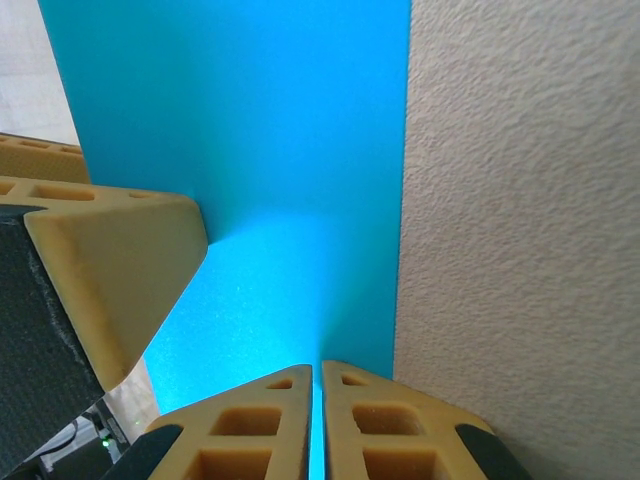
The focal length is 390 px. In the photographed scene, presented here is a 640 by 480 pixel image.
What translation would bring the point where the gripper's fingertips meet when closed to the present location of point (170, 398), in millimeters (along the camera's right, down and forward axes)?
(-55, 26, 51)

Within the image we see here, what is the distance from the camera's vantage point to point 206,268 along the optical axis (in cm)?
10.4

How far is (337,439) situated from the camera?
0.197 ft

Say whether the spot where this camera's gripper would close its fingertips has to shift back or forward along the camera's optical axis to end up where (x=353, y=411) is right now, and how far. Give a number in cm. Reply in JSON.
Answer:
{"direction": "back", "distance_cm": 2.4}

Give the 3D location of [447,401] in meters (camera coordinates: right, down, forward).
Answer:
(0.023, 0.029, 0.068)

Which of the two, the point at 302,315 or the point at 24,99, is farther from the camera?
the point at 24,99

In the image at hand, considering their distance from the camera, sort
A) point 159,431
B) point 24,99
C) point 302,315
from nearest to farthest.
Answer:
point 159,431 < point 302,315 < point 24,99

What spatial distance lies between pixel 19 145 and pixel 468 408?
13.8 cm

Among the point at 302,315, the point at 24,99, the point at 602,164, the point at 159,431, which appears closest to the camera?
the point at 602,164

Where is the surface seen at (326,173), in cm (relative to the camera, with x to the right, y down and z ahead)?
(0.2, -1.1, 7.0)

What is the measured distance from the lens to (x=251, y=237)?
89 mm

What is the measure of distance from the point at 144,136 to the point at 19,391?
0.061m

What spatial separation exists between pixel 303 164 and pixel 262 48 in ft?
0.070

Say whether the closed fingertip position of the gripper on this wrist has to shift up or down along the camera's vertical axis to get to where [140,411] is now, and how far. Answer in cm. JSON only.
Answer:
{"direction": "down", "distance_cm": 10.4}

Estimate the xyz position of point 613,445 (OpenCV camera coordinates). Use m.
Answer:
(0.038, 0.026, 0.050)

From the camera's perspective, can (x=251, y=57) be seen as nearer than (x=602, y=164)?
No

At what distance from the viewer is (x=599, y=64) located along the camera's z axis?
0.128 ft

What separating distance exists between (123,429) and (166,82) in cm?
47.0

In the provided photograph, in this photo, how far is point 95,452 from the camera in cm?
42.7

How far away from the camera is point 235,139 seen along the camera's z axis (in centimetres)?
8.1

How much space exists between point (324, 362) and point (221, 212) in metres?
0.042

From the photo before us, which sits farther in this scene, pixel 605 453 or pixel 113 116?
pixel 113 116

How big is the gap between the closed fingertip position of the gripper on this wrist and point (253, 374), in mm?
25

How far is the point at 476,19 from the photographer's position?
0.046 m

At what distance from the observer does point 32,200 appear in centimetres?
6.5

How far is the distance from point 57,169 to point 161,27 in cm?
6.6

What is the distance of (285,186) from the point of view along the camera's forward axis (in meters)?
0.078
